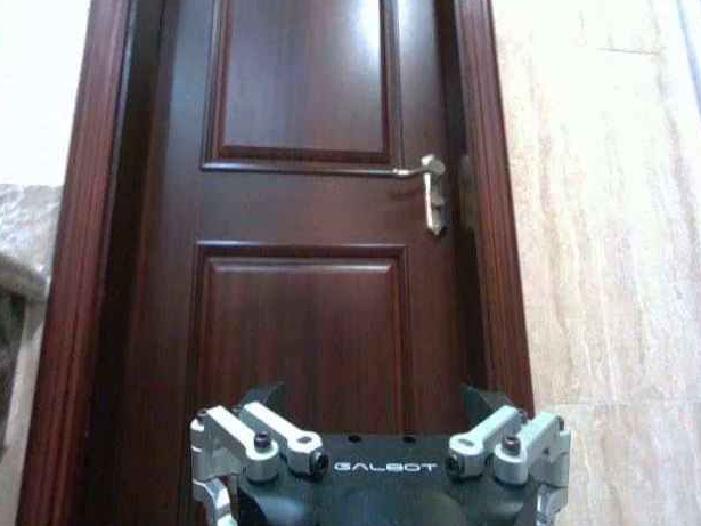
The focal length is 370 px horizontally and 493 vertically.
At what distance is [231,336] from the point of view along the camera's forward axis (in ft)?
2.324

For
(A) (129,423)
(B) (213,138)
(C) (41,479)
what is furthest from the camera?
(B) (213,138)

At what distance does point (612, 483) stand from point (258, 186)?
77.2 cm

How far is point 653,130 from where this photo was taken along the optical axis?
0.792 metres

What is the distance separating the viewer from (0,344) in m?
0.517

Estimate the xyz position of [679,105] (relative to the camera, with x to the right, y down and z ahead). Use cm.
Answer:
(73.0, -26.1, 81.2)

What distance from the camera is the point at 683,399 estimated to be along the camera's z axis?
66.6 centimetres

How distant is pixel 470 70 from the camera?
778 millimetres

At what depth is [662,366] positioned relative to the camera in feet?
2.218

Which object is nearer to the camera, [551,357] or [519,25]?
[551,357]

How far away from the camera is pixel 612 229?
731 mm

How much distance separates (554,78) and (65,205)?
3.125 feet

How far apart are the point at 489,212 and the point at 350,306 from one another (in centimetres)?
30.0

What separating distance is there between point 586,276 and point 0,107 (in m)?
1.069

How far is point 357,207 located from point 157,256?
1.316 feet

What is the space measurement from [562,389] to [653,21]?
27.97 inches

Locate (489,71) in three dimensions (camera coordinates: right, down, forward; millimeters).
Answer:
(291, -299, 772)

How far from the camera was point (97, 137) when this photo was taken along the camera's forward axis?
0.637 m

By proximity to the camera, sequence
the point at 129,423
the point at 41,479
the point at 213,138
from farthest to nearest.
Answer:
the point at 213,138
the point at 129,423
the point at 41,479

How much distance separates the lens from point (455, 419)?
2.340ft

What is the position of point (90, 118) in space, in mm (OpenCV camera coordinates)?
(-443, -185, 642)

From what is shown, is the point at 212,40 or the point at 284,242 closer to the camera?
the point at 284,242

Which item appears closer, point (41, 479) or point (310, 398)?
point (41, 479)
